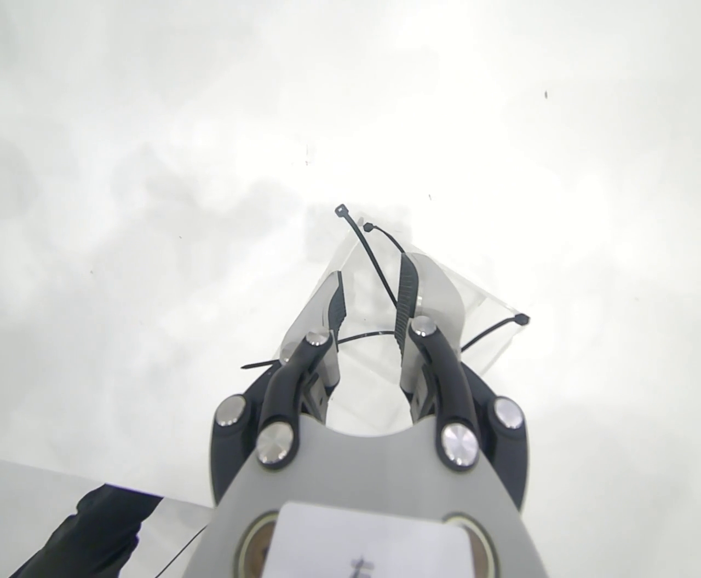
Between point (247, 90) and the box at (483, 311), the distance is 20.1 cm.
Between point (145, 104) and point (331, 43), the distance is 12.5 cm.
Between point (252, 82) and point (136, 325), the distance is 19.2 cm.
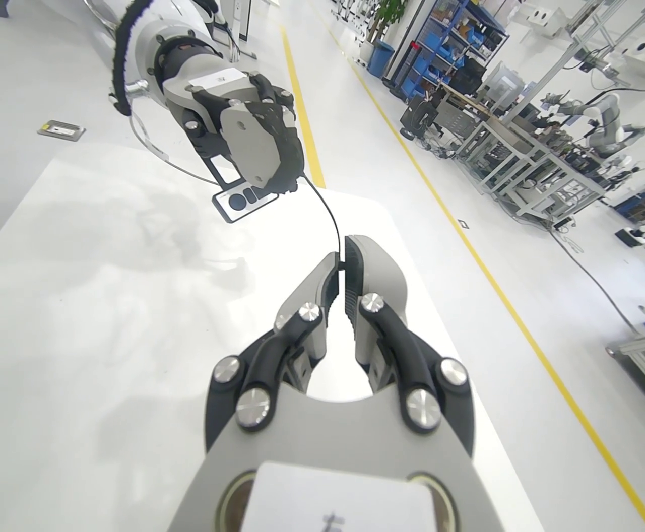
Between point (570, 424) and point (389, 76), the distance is 571.2 cm.
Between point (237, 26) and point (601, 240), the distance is 635.7 cm.
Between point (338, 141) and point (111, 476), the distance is 251.4 cm.
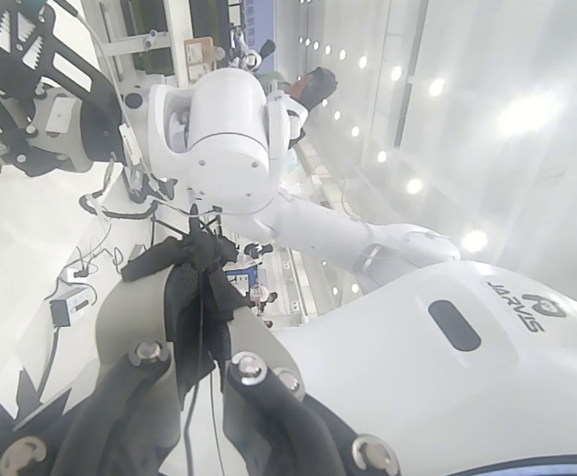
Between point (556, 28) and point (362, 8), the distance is 292.5 cm.
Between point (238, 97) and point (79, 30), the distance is 49.0 cm.
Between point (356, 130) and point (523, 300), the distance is 638.0 cm.
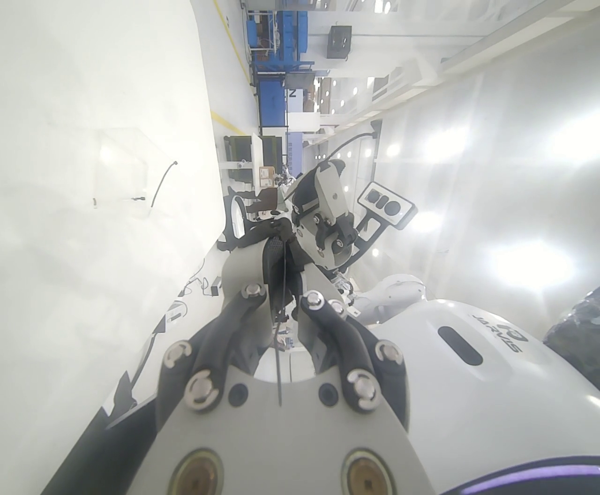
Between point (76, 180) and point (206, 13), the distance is 353.4 cm.
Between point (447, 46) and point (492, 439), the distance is 620.5 cm.
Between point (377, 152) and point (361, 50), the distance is 215.7 cm.
